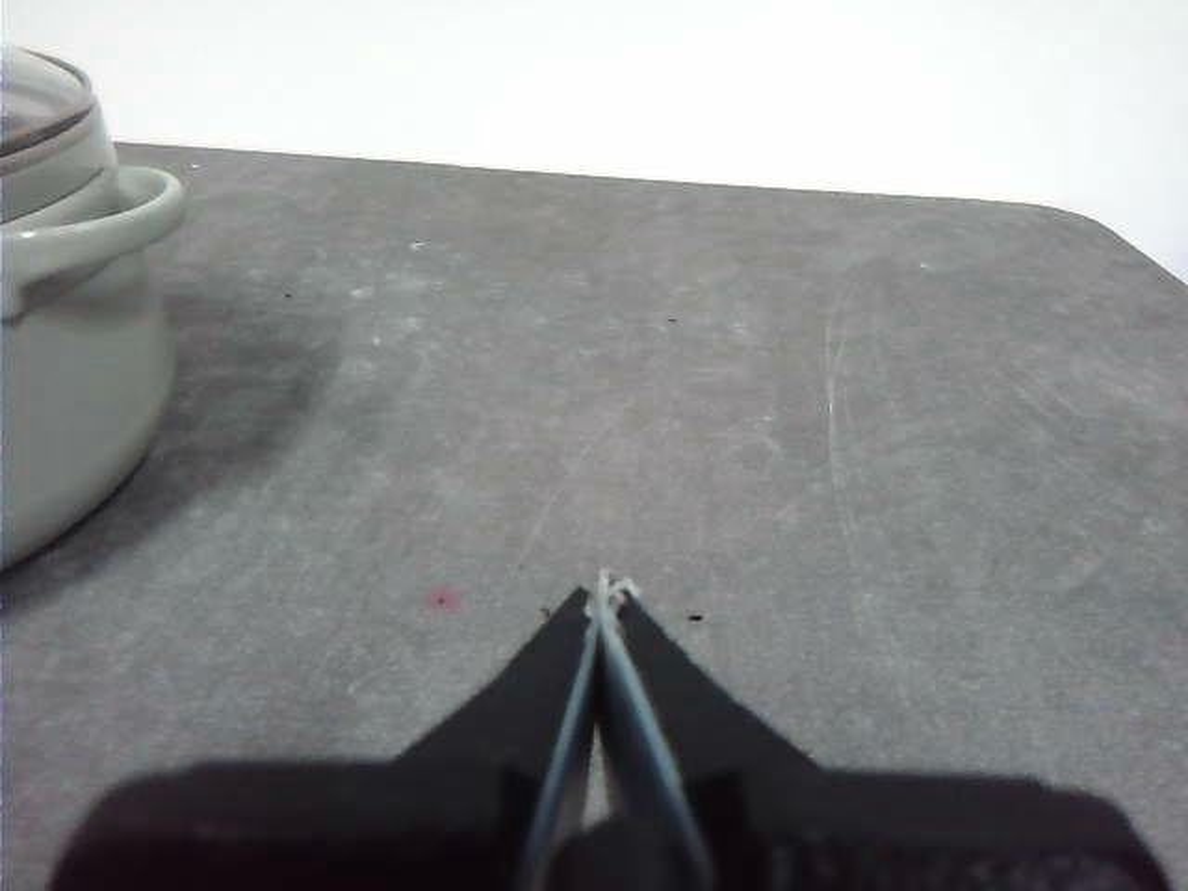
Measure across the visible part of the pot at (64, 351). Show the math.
Real span ≈ 14.8 cm
Edges: (92, 90), (92, 511)
Apparent span = 511 - 90 = 421 px
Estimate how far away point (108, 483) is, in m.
0.30
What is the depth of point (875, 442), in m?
0.40
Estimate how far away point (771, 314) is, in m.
0.51
